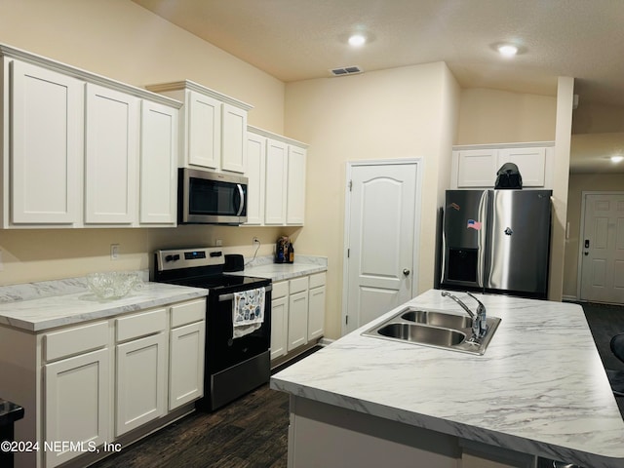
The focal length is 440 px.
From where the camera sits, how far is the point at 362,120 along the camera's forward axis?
4.59 m

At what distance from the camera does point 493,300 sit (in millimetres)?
2975

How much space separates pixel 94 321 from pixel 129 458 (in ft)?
2.86

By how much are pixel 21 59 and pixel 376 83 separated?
125 inches

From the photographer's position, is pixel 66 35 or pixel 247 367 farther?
pixel 247 367

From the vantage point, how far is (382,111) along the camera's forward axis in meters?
4.48

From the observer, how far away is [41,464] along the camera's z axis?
2.12 m

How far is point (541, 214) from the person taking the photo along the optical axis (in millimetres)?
3795

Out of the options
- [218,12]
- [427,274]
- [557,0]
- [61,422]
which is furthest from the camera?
[427,274]

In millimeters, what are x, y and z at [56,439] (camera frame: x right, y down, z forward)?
(-1265, 1014, 2174)

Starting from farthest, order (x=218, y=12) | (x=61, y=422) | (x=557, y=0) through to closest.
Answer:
(x=218, y=12), (x=557, y=0), (x=61, y=422)

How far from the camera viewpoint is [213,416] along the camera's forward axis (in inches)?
122

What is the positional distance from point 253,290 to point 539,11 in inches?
107

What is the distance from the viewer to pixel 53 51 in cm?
264

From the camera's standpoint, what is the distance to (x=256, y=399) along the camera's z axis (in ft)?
11.2

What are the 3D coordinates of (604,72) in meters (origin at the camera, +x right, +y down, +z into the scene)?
(2.55, -1.41, 3.84)

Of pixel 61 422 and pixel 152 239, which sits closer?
pixel 61 422

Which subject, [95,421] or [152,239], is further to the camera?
[152,239]

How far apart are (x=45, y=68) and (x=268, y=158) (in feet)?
7.21

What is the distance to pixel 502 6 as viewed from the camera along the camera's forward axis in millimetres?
2828

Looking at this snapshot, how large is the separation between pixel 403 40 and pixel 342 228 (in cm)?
194

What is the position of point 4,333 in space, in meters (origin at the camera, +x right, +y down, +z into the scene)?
(-1.53, 0.50, 2.18)

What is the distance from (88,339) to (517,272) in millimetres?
3371
